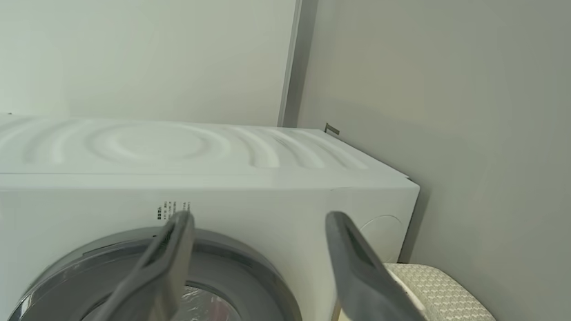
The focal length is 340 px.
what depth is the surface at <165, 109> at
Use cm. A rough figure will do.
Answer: 89 cm.
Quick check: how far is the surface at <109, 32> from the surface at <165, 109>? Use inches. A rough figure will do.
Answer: 9 in.
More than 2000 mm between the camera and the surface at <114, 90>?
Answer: No.
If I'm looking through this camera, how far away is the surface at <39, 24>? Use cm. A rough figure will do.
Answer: 71 cm.
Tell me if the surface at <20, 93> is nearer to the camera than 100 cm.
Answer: Yes.
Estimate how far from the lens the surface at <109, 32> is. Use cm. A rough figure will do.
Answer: 77 cm.
